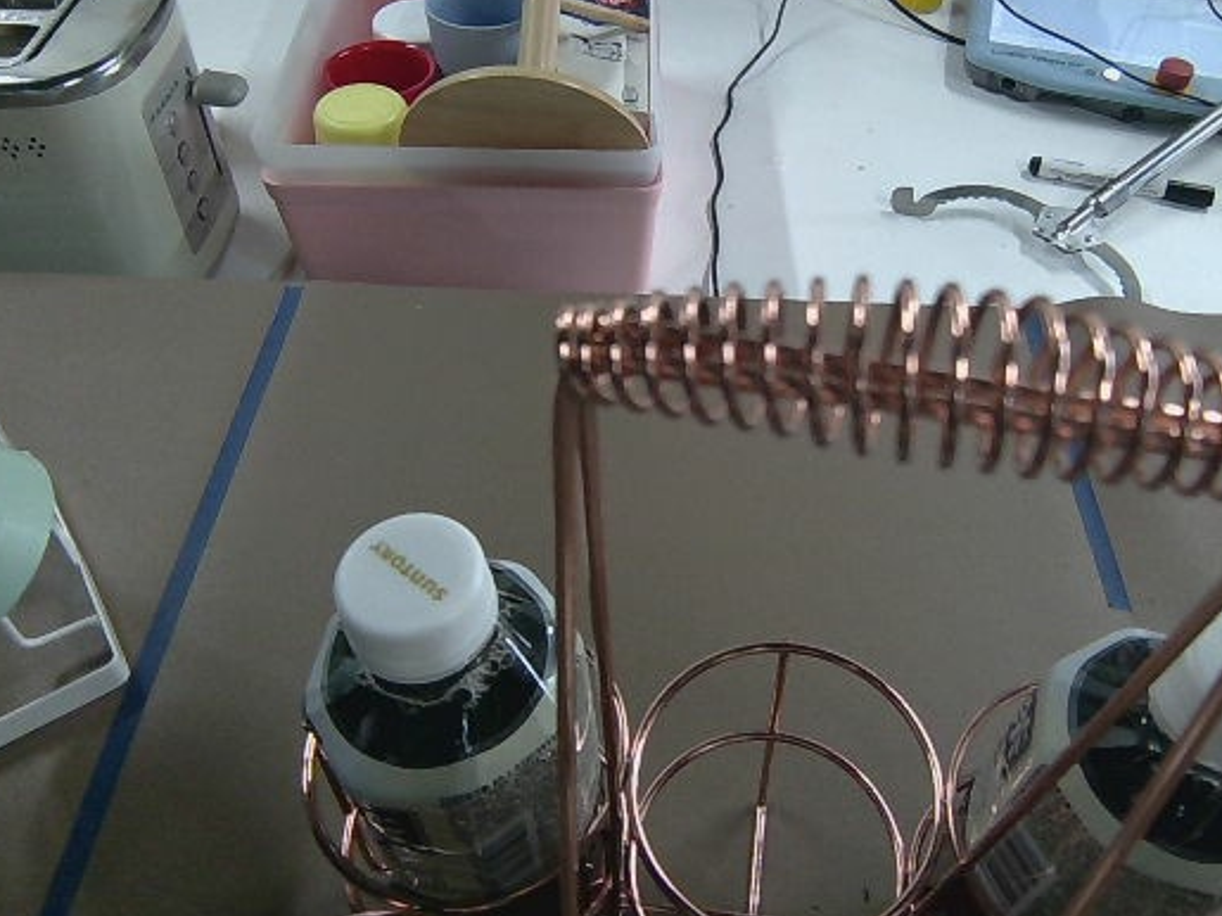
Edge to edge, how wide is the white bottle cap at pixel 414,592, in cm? 3.0
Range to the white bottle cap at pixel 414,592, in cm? 21.7
